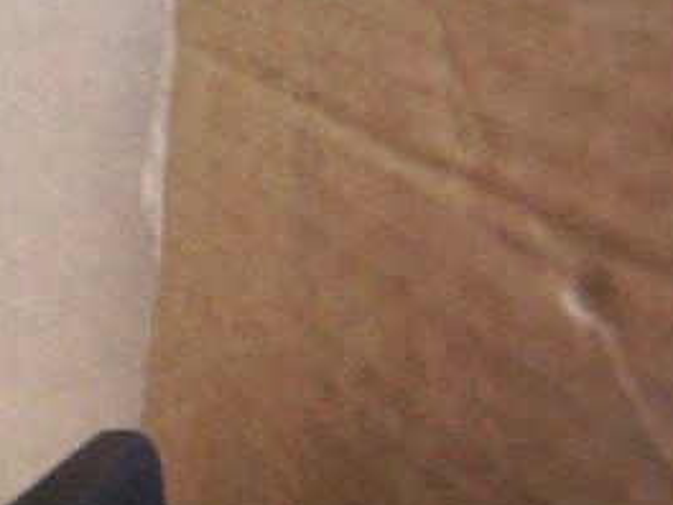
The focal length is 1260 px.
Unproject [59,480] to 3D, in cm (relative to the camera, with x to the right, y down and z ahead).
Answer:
(-2.3, 1.9, 10.9)

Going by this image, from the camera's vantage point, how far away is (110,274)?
194mm

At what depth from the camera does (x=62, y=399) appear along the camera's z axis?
19.9 cm

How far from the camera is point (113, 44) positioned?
0.187m

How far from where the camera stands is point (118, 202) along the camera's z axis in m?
0.192

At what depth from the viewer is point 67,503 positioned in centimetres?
10.4

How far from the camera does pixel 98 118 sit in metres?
0.190

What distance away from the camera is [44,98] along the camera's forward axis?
0.190m

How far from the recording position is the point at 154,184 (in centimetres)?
19.1

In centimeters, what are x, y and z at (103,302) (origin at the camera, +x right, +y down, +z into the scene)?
(-3.5, 0.7, 19.5)

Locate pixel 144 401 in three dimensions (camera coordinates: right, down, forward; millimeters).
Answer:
(-27, 21, 186)

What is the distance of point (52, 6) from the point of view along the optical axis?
0.615 feet
